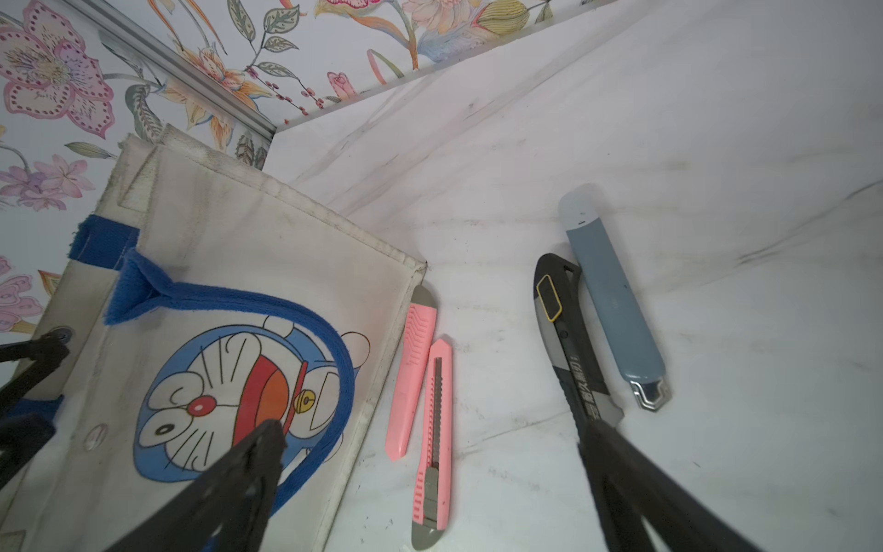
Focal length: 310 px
(1) How far does the art knife @ (630, 338) sit from the gripper fingertips?
Solution: 19.1 centimeters.
